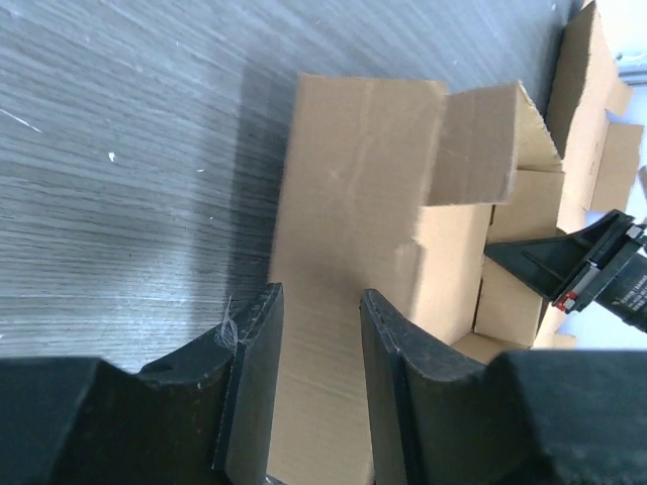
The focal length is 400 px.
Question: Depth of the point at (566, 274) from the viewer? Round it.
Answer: 37 cm

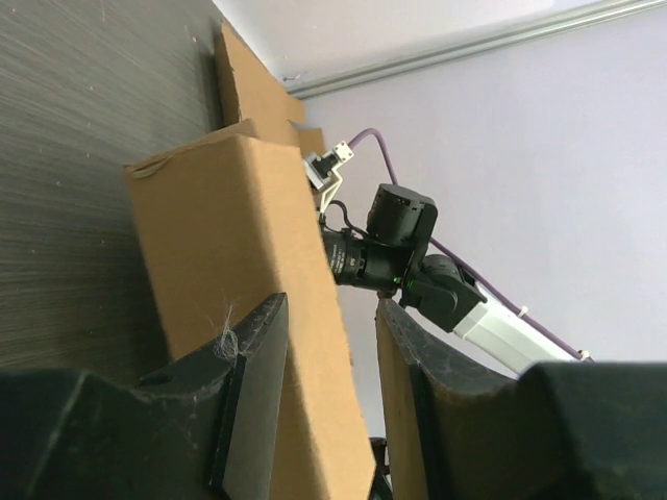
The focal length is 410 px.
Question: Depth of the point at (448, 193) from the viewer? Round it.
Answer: 89 cm

